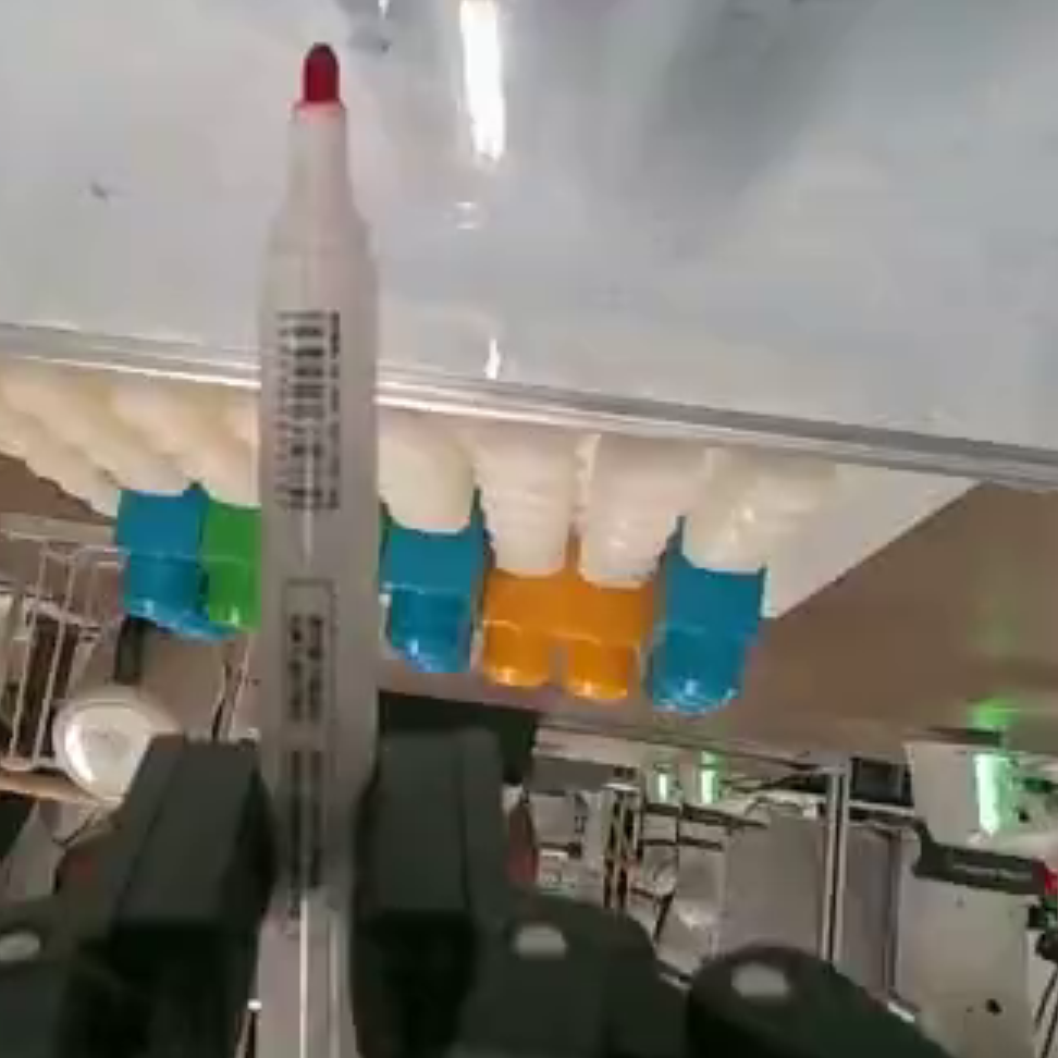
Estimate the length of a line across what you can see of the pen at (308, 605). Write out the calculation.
Physical size ≈ 1.1 cm
Edge pixels: (262, 605), (377, 605)
Size in the image = 377 - 262 = 115 px
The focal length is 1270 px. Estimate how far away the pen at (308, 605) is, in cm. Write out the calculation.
Distance = focal length * physical size / size in the image = 1270 * 1.1 / 115 = 12.1 cm
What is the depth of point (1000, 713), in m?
0.999
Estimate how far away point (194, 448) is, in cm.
35.9
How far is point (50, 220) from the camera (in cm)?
24.2
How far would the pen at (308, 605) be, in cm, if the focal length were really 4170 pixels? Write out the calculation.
Distance = focal length * physical size / size in the image = 4170 * 1.1 / 115 = 39.9 cm
